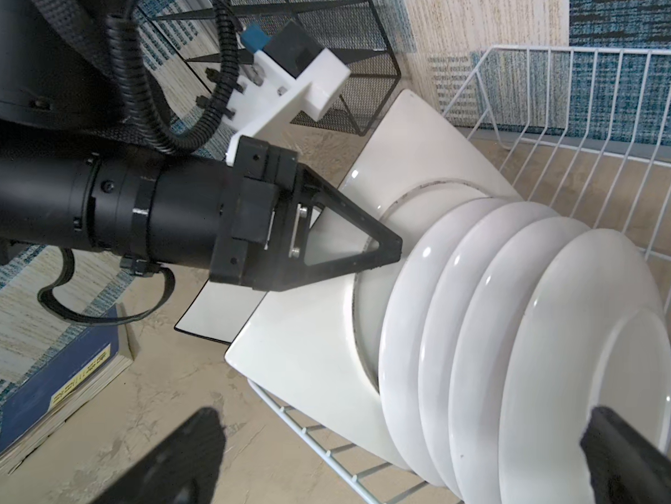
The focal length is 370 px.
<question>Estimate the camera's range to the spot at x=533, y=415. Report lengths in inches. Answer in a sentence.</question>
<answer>From the lens, the spot at x=533, y=415 is about 6.8 inches away.</answer>
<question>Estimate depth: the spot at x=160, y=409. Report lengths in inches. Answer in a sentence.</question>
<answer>The picture puts the spot at x=160, y=409 at a depth of 20.7 inches.</answer>
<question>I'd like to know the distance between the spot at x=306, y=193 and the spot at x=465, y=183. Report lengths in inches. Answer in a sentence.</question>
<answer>The vector from the spot at x=306, y=193 to the spot at x=465, y=183 has a length of 5.1 inches.</answer>
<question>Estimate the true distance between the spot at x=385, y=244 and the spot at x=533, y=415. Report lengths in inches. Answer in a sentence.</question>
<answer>Taking depth into account, the spot at x=385, y=244 and the spot at x=533, y=415 are 4.6 inches apart.</answer>
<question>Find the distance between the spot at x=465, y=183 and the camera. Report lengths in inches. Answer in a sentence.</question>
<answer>From where the picture was taken, the spot at x=465, y=183 is about 10.6 inches away.</answer>
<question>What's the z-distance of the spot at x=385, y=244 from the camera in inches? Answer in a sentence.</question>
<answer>The distance between the lens and the spot at x=385, y=244 is 9.1 inches.</answer>
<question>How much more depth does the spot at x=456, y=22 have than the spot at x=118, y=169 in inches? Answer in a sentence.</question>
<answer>Compared with the spot at x=118, y=169, the spot at x=456, y=22 is farther from the lens by 10.5 inches.</answer>
